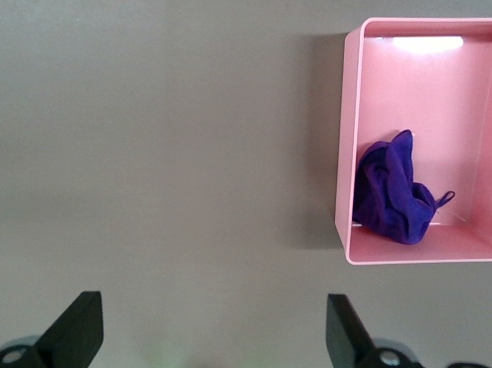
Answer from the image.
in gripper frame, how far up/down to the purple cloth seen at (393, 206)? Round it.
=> Down: 0.04 meters.
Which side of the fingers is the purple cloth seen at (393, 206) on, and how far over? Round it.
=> Right: 0.22 meters.
